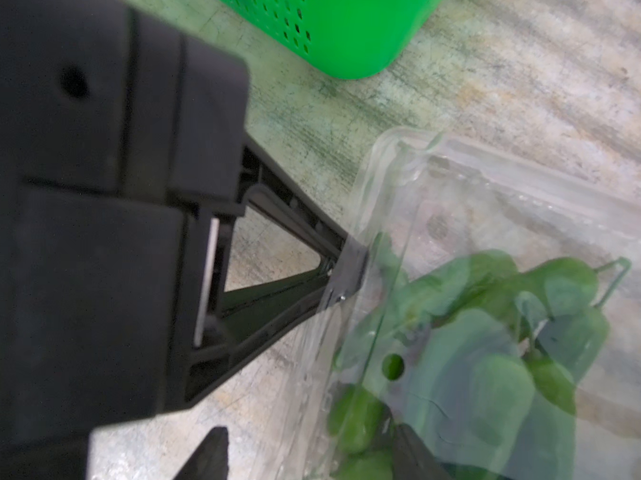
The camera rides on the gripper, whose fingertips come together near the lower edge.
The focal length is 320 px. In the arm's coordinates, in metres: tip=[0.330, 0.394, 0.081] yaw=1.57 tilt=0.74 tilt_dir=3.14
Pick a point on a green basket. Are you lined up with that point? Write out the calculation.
Green basket: at (349, 34)
Where the gripper would land, going straight down: (310, 415)
Error right in the image ~ 0.020 m
Error up in the image ~ 0.174 m
Image right, in the arm's axes = (cos(yaw), sin(yaw)) = (cos(1.57), sin(1.57)) = (0.001, 1.000)
Image up, in the arm's axes = (-sin(yaw), cos(yaw)) = (-1.000, 0.001)
Move = error right * image right + error up * image up = 0.020 * (0.001, 1.000) + 0.174 * (-1.000, 0.001) = (-0.174, 0.020) m
Goal = tip + move = (0.330, 0.394) + (-0.174, 0.020) = (0.156, 0.414) m
Length of the move = sqrt((-0.174)**2 + 0.020**2) = 0.175 m
Lined up (within 0.02 m)? 0.175 >= 0.02, so no
